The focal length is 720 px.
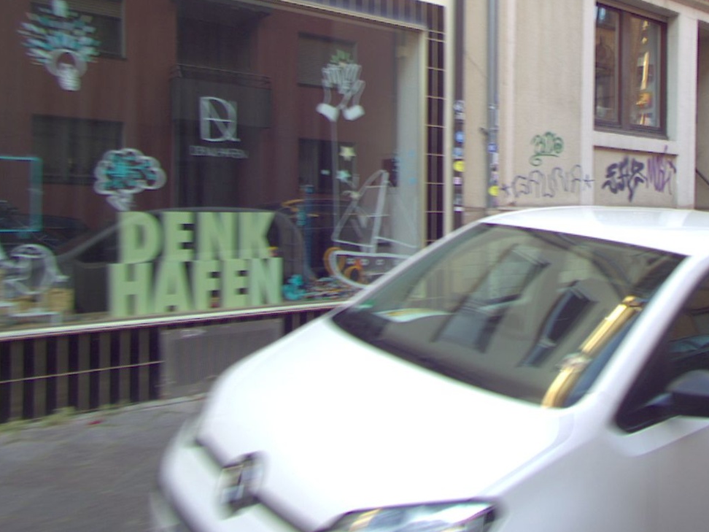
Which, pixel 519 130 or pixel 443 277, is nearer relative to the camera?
pixel 443 277

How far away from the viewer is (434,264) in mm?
3184

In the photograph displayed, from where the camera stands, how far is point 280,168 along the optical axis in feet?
21.3

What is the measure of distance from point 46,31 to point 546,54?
4.64 m

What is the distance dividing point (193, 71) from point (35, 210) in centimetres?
143

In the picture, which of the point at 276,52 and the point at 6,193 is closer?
the point at 6,193

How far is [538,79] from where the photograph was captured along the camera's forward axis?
23.6 feet

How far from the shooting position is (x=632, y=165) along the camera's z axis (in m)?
8.15

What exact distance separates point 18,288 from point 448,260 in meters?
3.23

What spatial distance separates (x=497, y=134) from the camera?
6718 mm

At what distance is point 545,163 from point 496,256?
4733mm

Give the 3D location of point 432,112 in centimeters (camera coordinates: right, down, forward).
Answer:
(71, -132, 639)

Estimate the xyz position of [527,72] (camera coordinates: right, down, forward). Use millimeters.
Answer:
(1771, -1892, 7106)

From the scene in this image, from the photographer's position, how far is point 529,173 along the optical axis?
7236 millimetres

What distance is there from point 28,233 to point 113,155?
2.31 ft

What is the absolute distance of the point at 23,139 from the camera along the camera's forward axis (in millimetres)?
4799

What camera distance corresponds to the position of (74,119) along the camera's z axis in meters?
5.31

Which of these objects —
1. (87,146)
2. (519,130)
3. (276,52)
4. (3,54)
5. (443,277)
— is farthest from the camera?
(519,130)

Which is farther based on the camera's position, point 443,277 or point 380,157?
point 380,157

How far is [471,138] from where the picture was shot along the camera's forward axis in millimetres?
6770

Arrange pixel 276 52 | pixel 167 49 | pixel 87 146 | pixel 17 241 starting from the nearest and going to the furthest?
pixel 17 241
pixel 87 146
pixel 167 49
pixel 276 52

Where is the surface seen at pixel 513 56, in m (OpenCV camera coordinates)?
(1.59, -2.01, 6.99)

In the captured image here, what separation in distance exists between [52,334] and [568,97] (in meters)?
5.32
